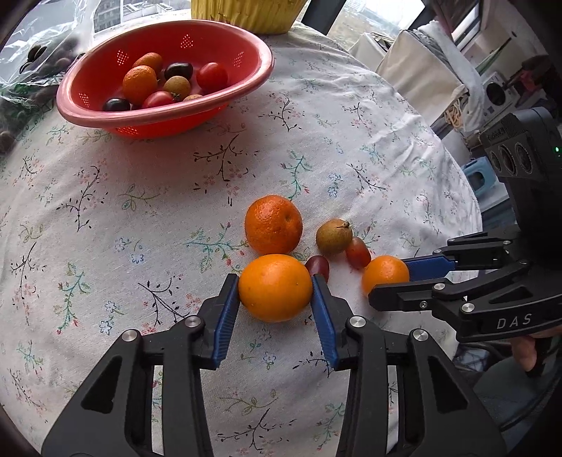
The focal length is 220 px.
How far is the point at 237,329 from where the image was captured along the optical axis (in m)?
0.125

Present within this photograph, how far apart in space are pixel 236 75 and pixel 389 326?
278 millimetres

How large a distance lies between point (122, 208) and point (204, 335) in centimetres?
11.2

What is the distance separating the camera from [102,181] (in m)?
0.127

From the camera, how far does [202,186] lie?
152 mm

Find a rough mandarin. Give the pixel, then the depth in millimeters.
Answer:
(273,224), 124 millimeters

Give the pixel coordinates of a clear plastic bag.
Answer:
(32, 63)

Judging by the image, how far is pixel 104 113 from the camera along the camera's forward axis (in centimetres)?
8.7

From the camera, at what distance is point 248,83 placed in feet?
0.408

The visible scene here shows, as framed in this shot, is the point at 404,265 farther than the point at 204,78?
No

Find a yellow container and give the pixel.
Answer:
(246, 13)

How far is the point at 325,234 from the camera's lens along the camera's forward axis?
147 millimetres

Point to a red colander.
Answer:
(91, 116)

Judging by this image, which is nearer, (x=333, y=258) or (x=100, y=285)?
(x=100, y=285)

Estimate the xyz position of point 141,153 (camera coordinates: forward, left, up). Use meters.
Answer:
(0.145, 0.108, 0.058)

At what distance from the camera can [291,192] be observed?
16.9 centimetres

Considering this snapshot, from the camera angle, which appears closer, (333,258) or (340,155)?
(333,258)

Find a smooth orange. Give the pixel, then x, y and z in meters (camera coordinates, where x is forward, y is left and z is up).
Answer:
(275, 287), at (0.099, -0.001, -0.029)

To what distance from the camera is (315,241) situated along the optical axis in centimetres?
16.2

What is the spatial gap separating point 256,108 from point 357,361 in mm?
219

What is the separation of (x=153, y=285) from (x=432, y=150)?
411mm

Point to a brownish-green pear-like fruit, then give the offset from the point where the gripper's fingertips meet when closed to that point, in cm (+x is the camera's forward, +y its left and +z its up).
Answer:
(333, 236), offset (1.4, -4.0, 2.7)

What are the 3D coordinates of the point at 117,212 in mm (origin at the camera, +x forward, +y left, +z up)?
(125, 112, 9)
